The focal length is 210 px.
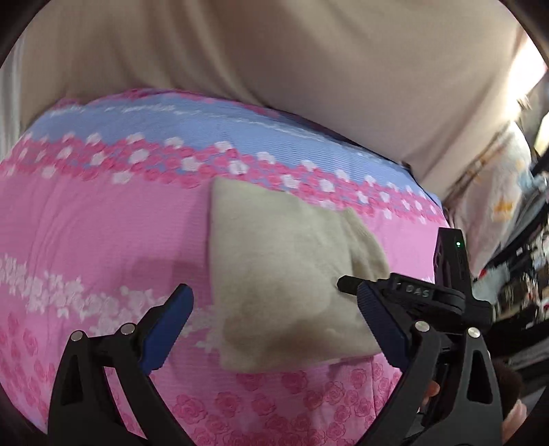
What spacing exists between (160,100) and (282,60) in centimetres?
33.1

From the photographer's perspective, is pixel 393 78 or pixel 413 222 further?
pixel 413 222

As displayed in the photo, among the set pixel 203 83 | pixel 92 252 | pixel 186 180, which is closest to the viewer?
pixel 92 252

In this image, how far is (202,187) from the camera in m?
0.34

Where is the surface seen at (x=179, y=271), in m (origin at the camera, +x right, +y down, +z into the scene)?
(-0.125, 0.061, 0.257)

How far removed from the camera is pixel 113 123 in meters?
0.34

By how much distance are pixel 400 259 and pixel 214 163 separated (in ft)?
1.52

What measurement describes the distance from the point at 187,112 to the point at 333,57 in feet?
1.20

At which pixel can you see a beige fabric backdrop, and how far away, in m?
(274,51), 0.355 m

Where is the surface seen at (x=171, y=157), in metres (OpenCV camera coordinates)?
(-0.194, -0.128, 0.353)

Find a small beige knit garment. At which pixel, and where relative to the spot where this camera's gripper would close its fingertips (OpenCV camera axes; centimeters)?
[284,278], offset (1.3, 3.2, 12.9)

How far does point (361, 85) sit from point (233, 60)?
1.024 feet

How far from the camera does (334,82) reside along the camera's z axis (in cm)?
40.7

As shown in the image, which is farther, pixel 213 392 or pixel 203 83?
pixel 203 83

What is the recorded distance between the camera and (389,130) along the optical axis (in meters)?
0.52

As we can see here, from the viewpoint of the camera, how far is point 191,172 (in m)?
0.35

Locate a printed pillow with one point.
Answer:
[497,205]

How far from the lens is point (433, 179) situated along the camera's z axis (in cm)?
61.5

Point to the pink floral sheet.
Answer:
(85, 233)

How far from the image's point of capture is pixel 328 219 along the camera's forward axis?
36.3 centimetres

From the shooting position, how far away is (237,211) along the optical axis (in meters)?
0.31
